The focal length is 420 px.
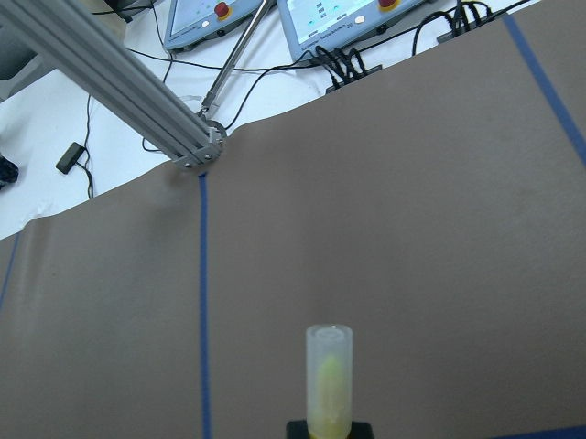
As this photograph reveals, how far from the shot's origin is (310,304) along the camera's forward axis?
1.355ft

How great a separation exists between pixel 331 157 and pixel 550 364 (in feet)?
0.936

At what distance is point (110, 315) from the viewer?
1.759 ft

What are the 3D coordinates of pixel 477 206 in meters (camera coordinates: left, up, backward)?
(-0.165, 0.011, -0.378)

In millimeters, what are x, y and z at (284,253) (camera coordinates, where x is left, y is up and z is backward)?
(10, -38, -453)

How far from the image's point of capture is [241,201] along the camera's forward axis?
51.5 cm

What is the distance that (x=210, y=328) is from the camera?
1.495 feet

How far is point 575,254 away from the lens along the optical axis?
32.6cm

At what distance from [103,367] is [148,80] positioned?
1.112ft

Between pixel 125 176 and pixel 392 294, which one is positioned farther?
pixel 125 176

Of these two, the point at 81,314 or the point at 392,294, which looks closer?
the point at 392,294

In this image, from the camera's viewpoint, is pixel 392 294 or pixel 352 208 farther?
pixel 352 208

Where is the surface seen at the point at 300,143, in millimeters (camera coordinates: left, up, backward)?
(-9, 91, -510)

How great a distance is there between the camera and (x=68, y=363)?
0.533m

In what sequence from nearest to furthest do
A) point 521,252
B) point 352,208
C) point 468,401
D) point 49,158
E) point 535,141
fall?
1. point 468,401
2. point 521,252
3. point 535,141
4. point 352,208
5. point 49,158

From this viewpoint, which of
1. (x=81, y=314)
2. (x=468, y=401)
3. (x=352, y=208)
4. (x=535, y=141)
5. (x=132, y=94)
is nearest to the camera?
(x=468, y=401)

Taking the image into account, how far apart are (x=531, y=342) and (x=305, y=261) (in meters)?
0.211

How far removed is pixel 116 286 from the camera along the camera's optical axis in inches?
21.80

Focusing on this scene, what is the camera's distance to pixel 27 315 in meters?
0.618

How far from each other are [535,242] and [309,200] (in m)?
0.222

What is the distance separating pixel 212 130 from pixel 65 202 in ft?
1.704

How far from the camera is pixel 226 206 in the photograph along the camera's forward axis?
52.3cm

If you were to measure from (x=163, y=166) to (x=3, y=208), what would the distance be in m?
0.662
